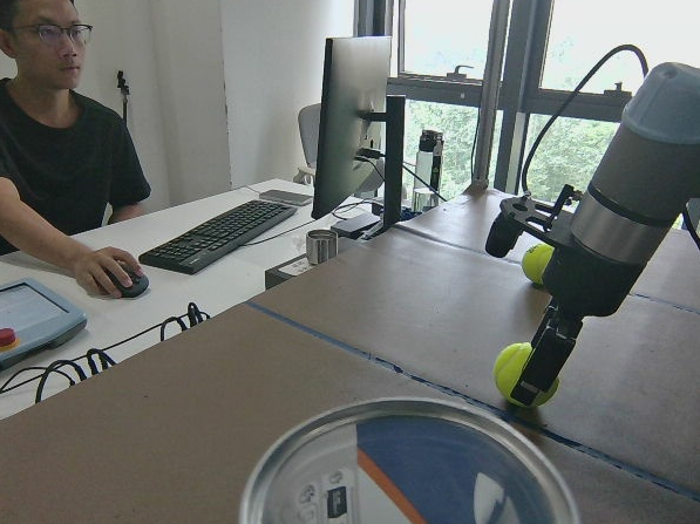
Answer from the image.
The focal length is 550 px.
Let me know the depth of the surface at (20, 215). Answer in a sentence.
From the viewpoint of this photo, the surface at (20, 215) is 110.2 cm away.
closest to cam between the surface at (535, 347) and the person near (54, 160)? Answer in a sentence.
From the camera's viewpoint, the closer of the surface at (535, 347) and the person near (54, 160) is the surface at (535, 347).
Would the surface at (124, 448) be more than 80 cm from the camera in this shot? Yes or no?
no
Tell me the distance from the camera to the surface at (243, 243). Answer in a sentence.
From the viewpoint of this photo, the surface at (243, 243) is 124.8 cm away.
